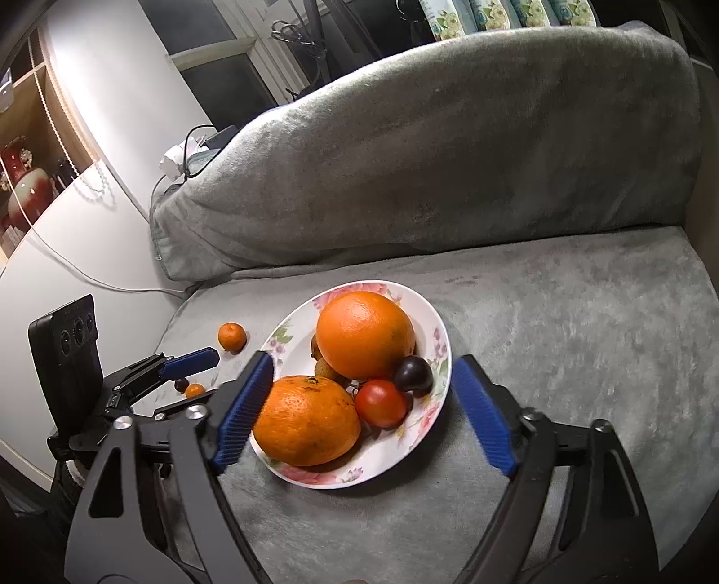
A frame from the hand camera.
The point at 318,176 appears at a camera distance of 9.7 inches.
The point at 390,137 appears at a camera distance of 8.1 inches.
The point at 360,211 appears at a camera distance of 10.6 inches.
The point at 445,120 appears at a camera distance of 7.2 inches.
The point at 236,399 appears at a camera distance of 3.1 inches.
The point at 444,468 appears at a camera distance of 5.4 inches.
